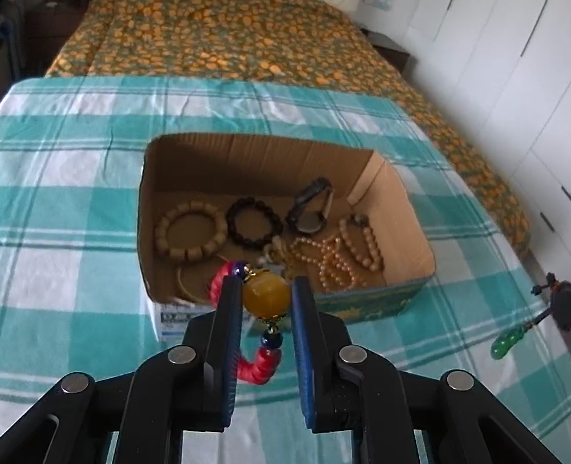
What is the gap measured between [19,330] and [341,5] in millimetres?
2361

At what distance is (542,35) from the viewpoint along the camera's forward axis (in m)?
1.28

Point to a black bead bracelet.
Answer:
[255,220]

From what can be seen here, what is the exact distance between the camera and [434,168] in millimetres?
600

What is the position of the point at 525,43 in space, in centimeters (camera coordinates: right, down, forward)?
(135.3, -98.3, 140.3)

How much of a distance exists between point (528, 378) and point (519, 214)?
1.02 meters

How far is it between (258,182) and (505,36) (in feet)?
6.61

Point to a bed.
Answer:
(209,30)

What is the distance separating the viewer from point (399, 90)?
151.8cm

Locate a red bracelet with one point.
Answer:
(260,364)

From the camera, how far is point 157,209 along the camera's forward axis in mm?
363

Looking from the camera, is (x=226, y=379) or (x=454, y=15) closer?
(x=226, y=379)

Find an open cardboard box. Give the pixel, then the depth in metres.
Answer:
(397,190), 0.383 metres

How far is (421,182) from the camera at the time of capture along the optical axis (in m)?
0.55

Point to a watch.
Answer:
[311,208]

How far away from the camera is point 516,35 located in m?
1.44

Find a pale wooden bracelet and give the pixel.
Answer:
(190, 231)

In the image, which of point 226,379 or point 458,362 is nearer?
point 226,379

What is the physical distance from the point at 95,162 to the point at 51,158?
0.07 meters

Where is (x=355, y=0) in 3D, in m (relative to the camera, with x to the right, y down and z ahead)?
(0.482, -1.489, 1.912)

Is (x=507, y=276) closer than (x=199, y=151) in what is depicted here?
No

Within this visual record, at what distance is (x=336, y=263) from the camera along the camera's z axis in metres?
0.38

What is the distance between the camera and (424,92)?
223.1cm
